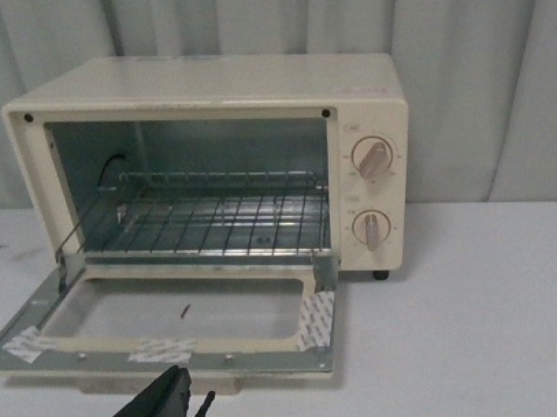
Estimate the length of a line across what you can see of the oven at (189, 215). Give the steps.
Physical size ≈ 34.8 cm
Edges: (37, 213), (402, 219)
Apparent size = √((402 - 37)² + (219 - 213)²) = 365 px
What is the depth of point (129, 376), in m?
0.410
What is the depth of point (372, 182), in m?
0.505
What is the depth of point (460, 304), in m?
0.564
